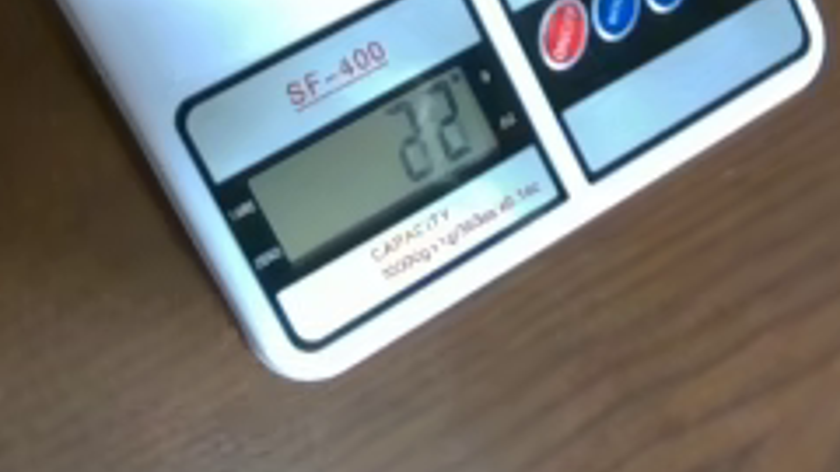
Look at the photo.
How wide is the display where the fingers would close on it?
0.019m or so.

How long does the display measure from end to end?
around 0.050m

